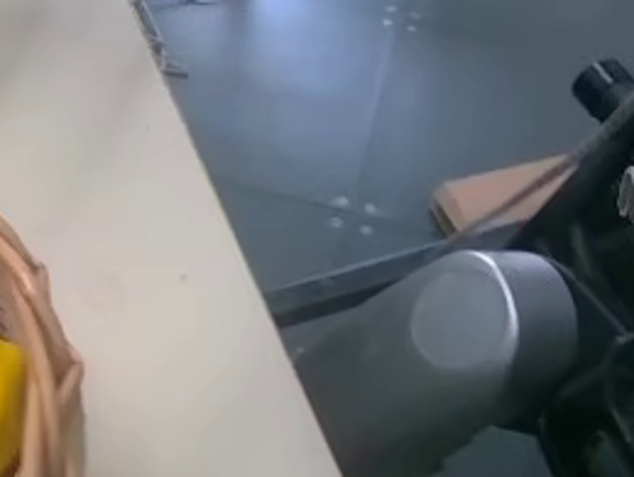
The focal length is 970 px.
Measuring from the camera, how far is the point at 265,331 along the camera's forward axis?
0.38 m

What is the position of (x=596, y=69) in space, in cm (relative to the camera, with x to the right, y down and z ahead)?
(20.1, -12.4, 72.4)

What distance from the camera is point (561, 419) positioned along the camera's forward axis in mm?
510

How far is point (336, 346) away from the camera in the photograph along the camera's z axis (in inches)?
23.57

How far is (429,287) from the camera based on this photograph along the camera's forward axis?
549 mm

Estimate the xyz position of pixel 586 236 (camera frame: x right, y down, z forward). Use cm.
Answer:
(13.8, -0.3, 52.7)

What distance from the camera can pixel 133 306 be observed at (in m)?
0.37

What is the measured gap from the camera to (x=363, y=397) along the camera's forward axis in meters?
0.58

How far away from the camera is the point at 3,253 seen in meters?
0.27

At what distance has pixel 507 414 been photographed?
53.4 centimetres

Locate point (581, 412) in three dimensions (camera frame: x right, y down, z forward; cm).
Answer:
(12.5, 8.2, 49.7)

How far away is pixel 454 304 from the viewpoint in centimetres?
53.4
